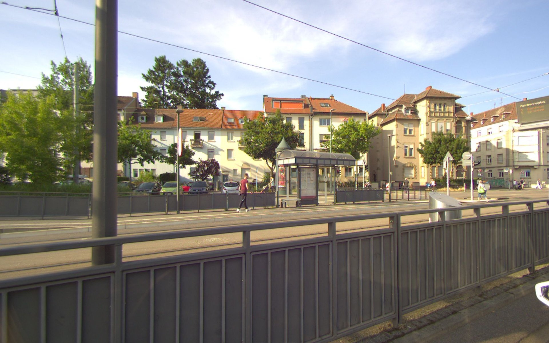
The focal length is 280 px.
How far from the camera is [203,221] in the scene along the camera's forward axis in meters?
10.4

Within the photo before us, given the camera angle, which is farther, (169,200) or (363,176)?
(363,176)

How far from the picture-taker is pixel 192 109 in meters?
51.2

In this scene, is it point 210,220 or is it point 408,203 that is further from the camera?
point 408,203

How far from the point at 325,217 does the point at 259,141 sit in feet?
100

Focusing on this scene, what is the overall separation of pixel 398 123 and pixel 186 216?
162 ft

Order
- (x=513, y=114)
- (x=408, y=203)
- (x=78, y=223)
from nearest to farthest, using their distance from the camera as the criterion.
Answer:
(x=513, y=114) → (x=78, y=223) → (x=408, y=203)

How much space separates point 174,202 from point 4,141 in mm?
15770

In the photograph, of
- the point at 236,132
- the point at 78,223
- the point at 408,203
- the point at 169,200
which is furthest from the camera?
the point at 236,132

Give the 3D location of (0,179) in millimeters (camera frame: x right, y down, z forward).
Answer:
(-18269, 378, 18600)

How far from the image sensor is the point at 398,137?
51.5 meters

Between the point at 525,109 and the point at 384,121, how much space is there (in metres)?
49.9

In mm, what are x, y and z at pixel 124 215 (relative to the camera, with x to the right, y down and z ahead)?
(-6074, 1604, 11259)

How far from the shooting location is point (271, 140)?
3678 centimetres

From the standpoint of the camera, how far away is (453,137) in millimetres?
41856

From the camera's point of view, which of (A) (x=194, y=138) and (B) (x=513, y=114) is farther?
(A) (x=194, y=138)

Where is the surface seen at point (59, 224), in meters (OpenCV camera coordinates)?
(-6.61, 1.48, 8.55)

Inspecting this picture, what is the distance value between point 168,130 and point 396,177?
40.9 metres

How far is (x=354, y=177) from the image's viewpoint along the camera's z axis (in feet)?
134

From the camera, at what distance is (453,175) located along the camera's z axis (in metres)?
50.6

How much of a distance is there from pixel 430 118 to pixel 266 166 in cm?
3034

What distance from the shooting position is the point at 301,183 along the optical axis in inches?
645

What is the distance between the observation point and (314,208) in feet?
43.4
